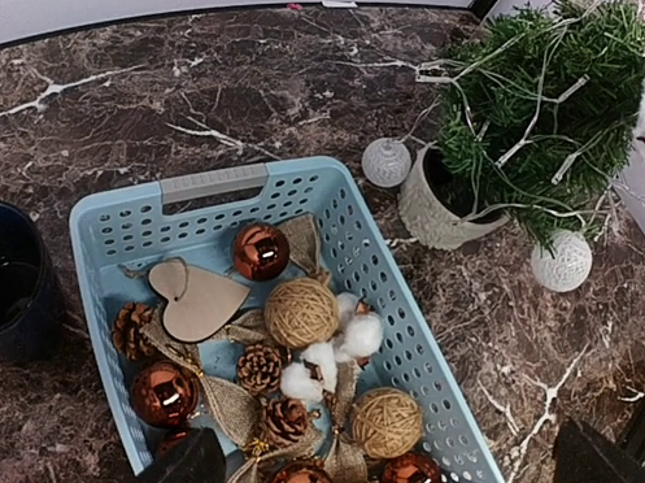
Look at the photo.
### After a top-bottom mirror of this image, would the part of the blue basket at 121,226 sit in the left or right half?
Left

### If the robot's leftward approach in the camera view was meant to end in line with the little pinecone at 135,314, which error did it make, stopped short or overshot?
Stopped short

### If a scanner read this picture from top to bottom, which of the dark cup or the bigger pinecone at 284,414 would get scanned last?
The bigger pinecone

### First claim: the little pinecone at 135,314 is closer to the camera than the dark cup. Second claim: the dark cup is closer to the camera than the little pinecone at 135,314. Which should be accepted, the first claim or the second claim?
The second claim

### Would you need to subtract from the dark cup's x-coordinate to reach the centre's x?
No

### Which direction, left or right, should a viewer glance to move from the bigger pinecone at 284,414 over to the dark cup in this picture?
Left

